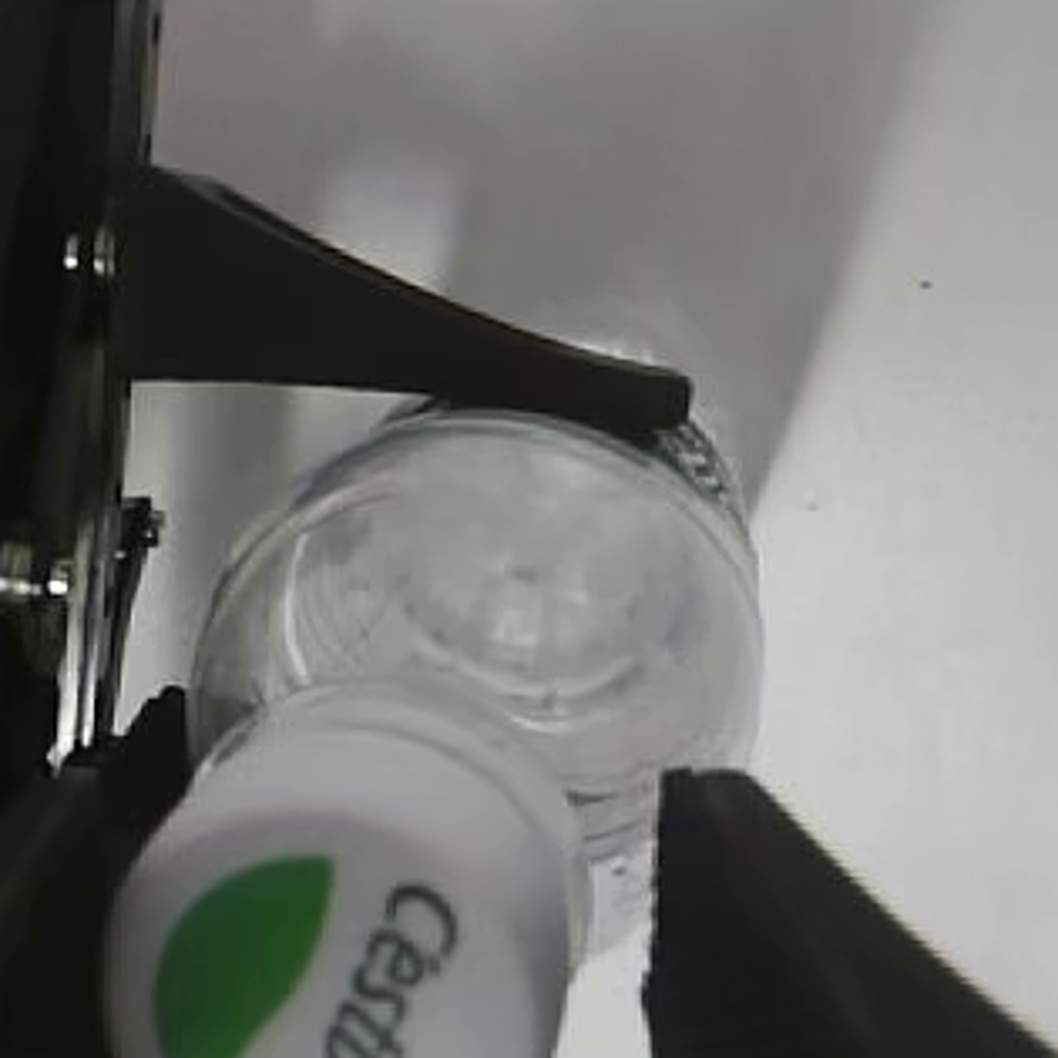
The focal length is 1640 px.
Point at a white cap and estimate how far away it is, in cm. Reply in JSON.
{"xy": [347, 928], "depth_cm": 10.0}
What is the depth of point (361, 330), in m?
0.177
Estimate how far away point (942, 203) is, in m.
0.255
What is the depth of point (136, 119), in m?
0.182
